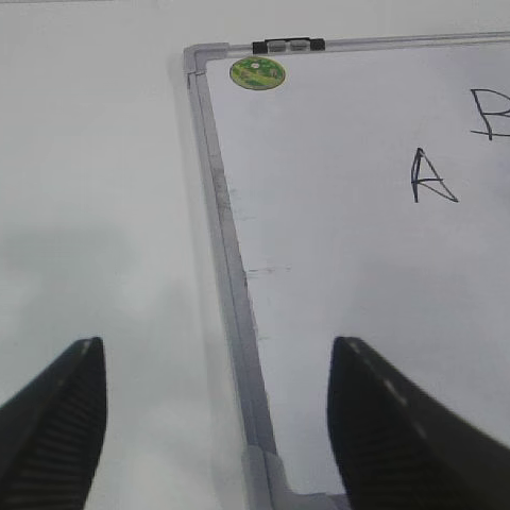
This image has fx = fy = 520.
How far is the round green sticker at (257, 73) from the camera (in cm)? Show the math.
Actual size: about 5.4 cm
Endpoints: (230, 73), (285, 73)
Size in the image = 285 - 230 = 55 px
Depth = focal length * actual size / size in the image = 520 * 5.4 / 55 = 51.1 cm
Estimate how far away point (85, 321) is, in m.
0.349
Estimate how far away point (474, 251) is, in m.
0.383
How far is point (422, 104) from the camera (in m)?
0.484
